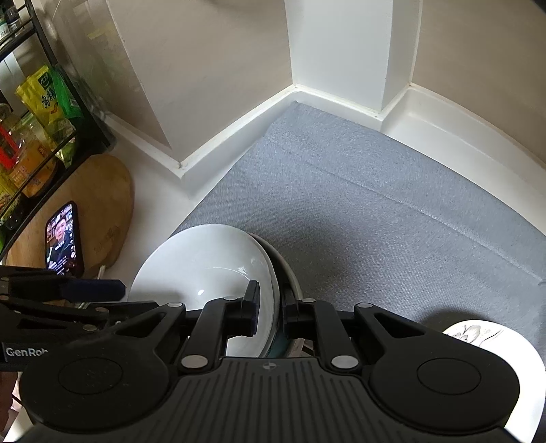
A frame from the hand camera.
### Is the camera more than 40 cm away from the spot at pixel column 228, row 293? Answer in JSON.
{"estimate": false}

### Is the camera more than 15 cm away from the spot at pixel column 374, row 65? Answer in JSON.
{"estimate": true}

### Is the camera more than 15 cm away from the spot at pixel column 155, row 104? Answer in JSON.
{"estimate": true}

### Is the camera more than 10 cm away from the spot at pixel column 107, row 60? Answer in JSON.
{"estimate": true}

